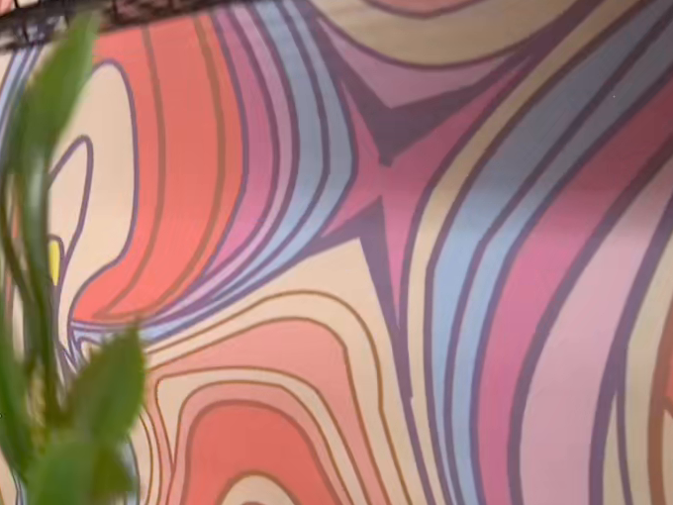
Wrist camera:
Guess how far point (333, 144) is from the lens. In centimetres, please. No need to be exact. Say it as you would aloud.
Thirty-five centimetres.
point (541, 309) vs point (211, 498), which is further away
Point (211, 498).
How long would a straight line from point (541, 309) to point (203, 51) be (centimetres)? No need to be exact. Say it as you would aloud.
Nineteen centimetres.
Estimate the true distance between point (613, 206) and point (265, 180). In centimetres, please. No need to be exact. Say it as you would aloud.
Fourteen centimetres.
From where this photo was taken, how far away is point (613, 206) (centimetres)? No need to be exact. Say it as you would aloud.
Thirty-two centimetres.
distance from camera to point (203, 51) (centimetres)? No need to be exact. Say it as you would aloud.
Thirty-five centimetres.
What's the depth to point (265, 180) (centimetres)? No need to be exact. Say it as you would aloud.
Thirty-six centimetres.
